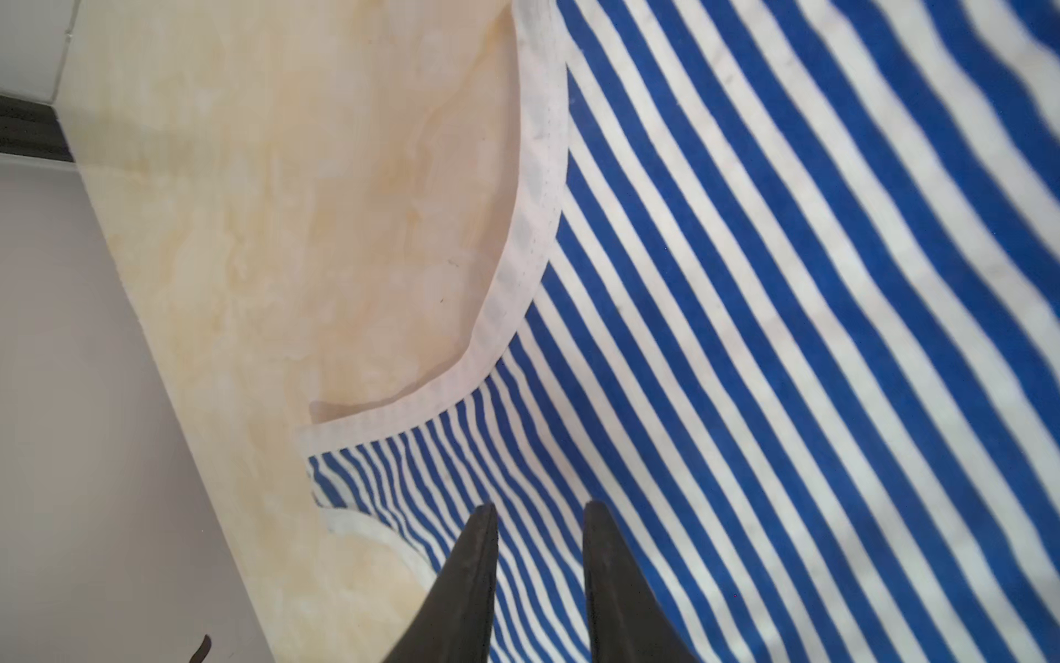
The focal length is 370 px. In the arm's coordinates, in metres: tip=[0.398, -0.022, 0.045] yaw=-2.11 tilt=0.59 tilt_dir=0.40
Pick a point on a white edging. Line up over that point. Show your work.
White edging: pixel (520, 282)
Spot straight below the gripper: (578, 468)
Offset right in the image: about -0.021 m
Offset up in the image: about 0.058 m
Image right, in the arm's axes = (cos(yaw), sin(yaw)) = (cos(-2.11), sin(-2.11)) = (-0.513, -0.858)
Image up, in the arm's axes = (-sin(yaw), cos(yaw)) = (0.858, -0.513)
Move = offset right * image right + offset up * image up = -0.021 * (-0.513, -0.858) + 0.058 * (0.858, -0.513) = (0.061, -0.012) m
New position = tip + move = (0.398, -0.022) + (0.061, -0.012) = (0.459, -0.034) m
Length of the move = sqrt(0.061^2 + (-0.012)^2) = 0.062 m
Lined up to begin with (within 0.02 m)? 0.062 >= 0.02, so no
